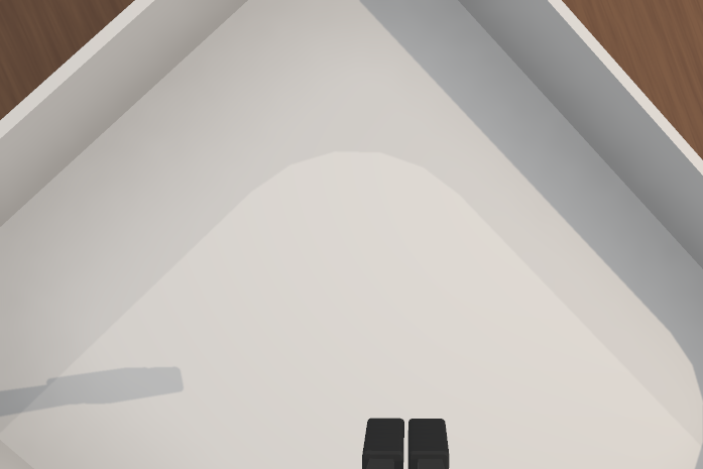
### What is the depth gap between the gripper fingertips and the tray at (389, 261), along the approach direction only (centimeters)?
6.7 cm.

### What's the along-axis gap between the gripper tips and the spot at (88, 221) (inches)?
2.2 in.

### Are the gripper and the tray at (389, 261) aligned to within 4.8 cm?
Yes.

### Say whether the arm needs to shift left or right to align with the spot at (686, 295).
Right.

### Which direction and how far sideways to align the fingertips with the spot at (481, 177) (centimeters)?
Right: 2.5 cm.

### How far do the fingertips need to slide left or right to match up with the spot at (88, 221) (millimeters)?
Left: 96 mm.

